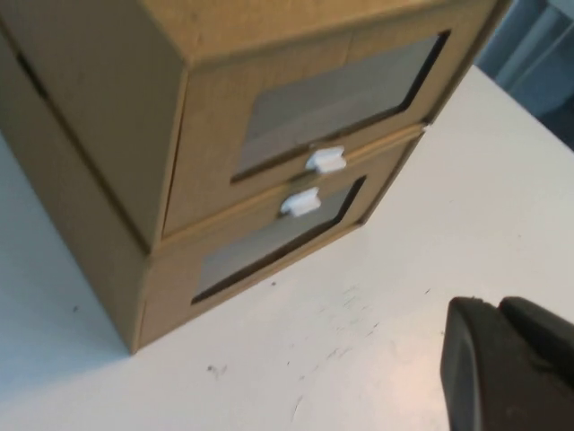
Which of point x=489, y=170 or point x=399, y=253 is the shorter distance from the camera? Point x=399, y=253 is closer.
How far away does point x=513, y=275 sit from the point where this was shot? Maybe 51.3 centimeters.
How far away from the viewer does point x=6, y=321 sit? 36.9 centimeters.
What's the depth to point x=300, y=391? The camera is 39.0 centimeters from point x=300, y=391.
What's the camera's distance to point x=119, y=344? I'd estimate 38.1 centimeters.
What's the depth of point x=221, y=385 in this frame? Somewhere near 38.0 centimeters.
